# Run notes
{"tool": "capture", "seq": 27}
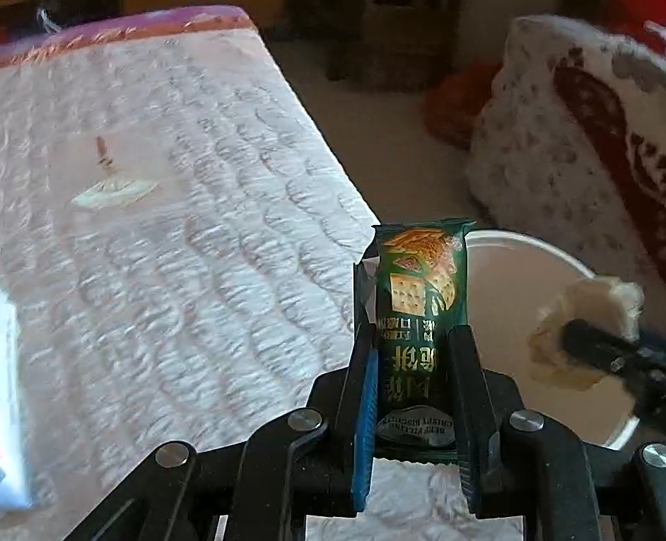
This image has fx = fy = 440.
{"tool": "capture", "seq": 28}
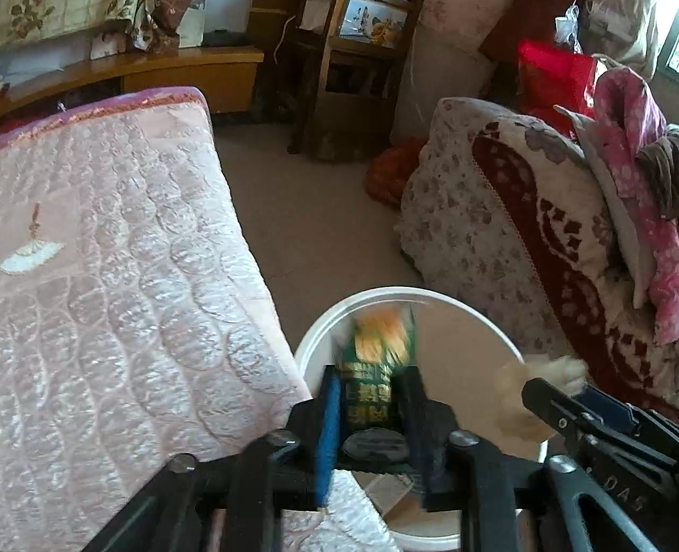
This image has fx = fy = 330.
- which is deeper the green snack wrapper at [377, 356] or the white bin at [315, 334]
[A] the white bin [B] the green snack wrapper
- [A] the white bin
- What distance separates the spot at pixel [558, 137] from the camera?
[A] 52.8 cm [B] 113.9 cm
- [A] 52.8 cm
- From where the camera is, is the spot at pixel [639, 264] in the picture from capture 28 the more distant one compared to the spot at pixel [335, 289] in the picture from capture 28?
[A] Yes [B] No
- [B] No
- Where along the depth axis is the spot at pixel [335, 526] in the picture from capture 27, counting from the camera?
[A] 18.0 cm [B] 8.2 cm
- [A] 18.0 cm
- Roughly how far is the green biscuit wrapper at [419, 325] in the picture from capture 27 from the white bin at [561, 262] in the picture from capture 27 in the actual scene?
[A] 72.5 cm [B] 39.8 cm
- [B] 39.8 cm
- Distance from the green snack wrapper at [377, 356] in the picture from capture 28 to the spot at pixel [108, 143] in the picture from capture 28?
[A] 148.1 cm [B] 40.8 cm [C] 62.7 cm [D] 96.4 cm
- [B] 40.8 cm
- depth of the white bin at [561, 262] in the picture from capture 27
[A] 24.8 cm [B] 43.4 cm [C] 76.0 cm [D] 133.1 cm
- [B] 43.4 cm
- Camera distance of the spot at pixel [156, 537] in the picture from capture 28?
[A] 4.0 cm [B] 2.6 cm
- [A] 4.0 cm
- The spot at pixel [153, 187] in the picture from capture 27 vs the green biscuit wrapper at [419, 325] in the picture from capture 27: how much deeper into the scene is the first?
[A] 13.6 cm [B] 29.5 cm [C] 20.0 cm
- [C] 20.0 cm
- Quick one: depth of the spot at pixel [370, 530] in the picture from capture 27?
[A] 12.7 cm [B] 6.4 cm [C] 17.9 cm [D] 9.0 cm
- [C] 17.9 cm
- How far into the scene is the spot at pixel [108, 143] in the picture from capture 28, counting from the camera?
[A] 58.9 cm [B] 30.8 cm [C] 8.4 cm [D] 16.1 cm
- [B] 30.8 cm
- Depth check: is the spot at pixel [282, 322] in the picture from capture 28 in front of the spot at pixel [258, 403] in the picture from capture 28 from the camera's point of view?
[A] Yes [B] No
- [B] No
